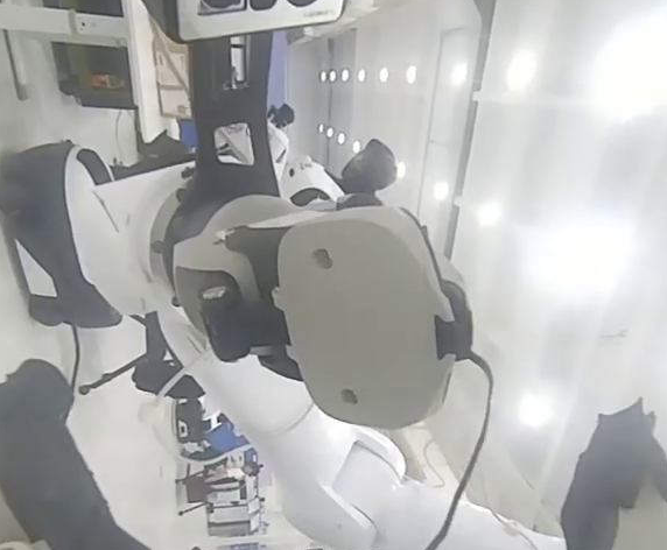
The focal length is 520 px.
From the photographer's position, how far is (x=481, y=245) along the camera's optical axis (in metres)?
6.41

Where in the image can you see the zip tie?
(443,534)

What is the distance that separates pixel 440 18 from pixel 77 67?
16.992ft

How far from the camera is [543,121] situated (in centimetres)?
559.6

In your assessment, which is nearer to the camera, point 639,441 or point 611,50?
point 639,441

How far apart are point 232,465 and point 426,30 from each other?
5.72 meters

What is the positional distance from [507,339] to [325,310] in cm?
603.1

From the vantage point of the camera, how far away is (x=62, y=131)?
284.0cm

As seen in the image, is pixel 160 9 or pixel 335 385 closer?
pixel 335 385

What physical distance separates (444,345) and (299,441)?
11.77 inches

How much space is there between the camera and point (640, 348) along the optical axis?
13.972ft

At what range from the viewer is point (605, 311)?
15.168ft

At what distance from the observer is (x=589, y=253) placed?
16.032ft

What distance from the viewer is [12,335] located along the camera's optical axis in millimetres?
1965

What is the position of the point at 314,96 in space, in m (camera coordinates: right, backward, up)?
(-0.241, -7.816, 2.214)

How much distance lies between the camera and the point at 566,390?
16.240 feet

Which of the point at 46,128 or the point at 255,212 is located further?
the point at 46,128

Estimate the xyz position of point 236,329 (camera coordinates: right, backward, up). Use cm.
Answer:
(-3.0, -16.2, -1.9)
